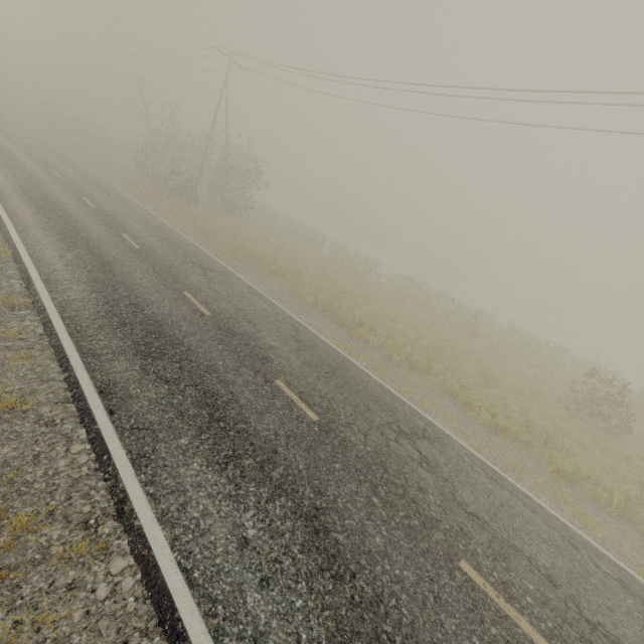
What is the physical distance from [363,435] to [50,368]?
6.42 metres

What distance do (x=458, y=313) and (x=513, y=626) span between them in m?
19.2

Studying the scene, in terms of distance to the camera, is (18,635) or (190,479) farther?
(190,479)

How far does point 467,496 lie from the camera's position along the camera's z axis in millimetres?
6656

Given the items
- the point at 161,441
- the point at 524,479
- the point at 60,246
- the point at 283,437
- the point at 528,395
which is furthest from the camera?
the point at 528,395

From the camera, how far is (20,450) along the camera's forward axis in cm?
463

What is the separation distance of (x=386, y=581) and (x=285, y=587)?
1.47 meters

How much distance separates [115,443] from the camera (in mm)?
5070

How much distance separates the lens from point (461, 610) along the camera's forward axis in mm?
4492

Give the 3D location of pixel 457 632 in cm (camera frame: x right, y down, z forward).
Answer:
(177, 407, 422)

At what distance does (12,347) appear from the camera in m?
6.32

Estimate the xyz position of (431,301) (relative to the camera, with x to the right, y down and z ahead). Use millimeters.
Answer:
(7528, -1422, 22203)

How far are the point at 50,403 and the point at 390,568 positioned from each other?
608cm

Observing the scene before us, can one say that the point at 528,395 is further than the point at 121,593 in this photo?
Yes

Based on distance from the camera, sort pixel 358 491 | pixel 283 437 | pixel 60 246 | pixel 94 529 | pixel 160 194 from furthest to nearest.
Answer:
pixel 160 194, pixel 60 246, pixel 283 437, pixel 358 491, pixel 94 529

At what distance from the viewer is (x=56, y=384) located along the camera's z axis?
5848mm

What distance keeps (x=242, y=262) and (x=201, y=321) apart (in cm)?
897

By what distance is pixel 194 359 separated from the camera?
24.9 ft

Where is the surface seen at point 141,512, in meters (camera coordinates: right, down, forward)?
(-2.41, 2.54, 4.30)

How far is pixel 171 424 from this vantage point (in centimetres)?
572

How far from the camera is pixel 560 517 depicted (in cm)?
727

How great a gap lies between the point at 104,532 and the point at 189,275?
9.71m

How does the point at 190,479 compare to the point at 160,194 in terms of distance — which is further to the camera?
the point at 160,194
